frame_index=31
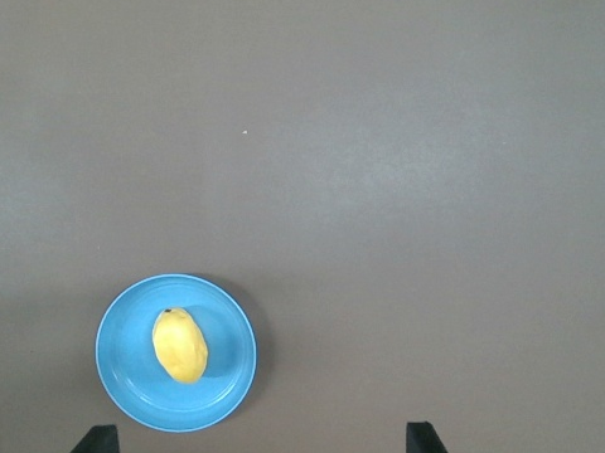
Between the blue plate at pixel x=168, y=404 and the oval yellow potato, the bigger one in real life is the blue plate.
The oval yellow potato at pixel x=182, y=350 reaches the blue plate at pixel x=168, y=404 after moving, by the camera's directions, 3.3 centimetres to the left, 8.1 centimetres down and 6.5 centimetres forward.
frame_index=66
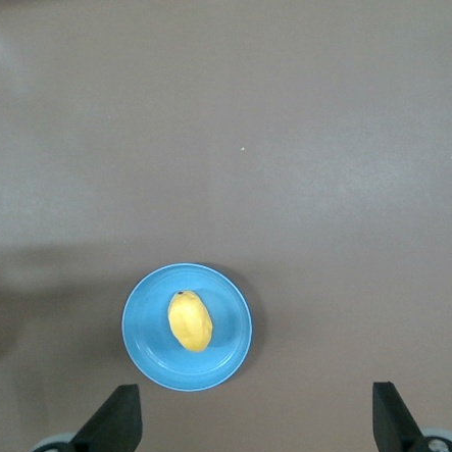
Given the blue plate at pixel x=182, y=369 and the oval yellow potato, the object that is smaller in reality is the oval yellow potato.
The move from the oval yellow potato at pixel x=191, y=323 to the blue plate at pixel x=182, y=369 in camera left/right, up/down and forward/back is 3.0 centimetres to the left, 8.4 centimetres down and 6.5 centimetres forward.
